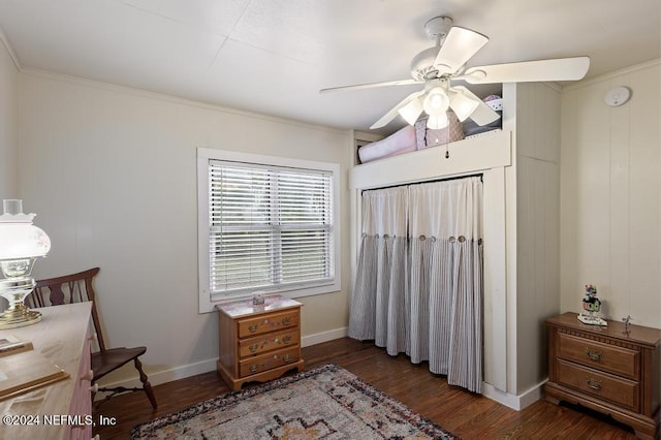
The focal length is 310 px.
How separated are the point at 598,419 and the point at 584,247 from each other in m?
1.21

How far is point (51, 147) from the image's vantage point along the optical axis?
7.40 feet

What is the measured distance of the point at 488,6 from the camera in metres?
1.55

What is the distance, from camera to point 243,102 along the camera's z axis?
9.32 feet

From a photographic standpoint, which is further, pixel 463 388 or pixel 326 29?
pixel 463 388

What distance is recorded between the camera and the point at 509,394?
2.27 metres

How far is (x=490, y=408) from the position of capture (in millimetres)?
2264

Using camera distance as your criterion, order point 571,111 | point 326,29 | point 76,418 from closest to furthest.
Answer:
point 76,418 → point 326,29 → point 571,111

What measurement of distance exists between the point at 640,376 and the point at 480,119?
1.90 m

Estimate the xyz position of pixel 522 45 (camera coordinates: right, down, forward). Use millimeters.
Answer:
(1162, -1056, 1908)

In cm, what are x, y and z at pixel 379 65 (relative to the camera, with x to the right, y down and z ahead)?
(34, -106, 215)

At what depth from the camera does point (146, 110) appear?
2.59 metres

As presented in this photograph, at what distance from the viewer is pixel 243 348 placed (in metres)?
2.59

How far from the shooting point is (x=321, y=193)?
3.60 meters

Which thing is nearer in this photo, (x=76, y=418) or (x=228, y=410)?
(x=76, y=418)

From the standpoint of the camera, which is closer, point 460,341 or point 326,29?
point 326,29

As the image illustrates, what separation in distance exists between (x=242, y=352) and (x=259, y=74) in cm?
218

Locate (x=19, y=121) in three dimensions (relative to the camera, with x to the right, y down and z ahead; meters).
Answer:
(-2.13, -0.68, 2.15)

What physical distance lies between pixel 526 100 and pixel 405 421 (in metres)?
2.42

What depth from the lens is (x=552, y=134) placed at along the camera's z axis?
2.51m

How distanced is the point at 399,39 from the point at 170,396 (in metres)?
3.01

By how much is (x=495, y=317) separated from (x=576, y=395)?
73 cm

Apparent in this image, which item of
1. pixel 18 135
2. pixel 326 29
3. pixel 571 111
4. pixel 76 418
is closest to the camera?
pixel 76 418
